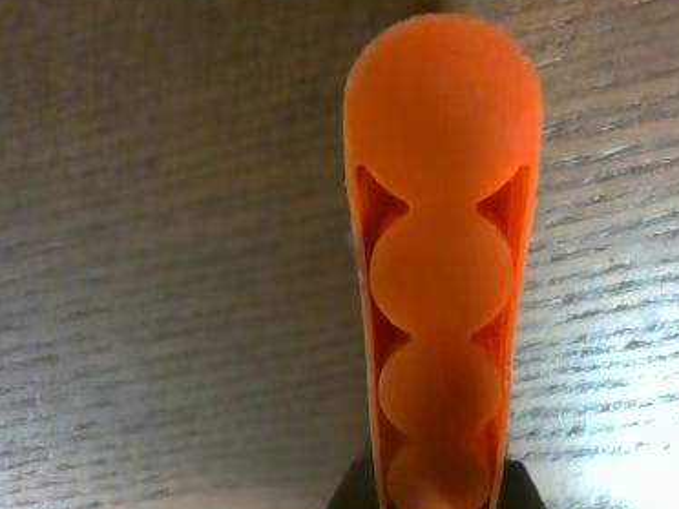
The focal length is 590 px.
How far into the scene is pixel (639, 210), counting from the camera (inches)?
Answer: 3.1
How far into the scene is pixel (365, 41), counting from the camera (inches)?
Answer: 3.0
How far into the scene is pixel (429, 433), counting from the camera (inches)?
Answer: 2.8
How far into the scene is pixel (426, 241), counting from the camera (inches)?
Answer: 2.4
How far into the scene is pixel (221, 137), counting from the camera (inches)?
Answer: 3.2
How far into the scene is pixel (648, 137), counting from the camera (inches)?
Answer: 3.0
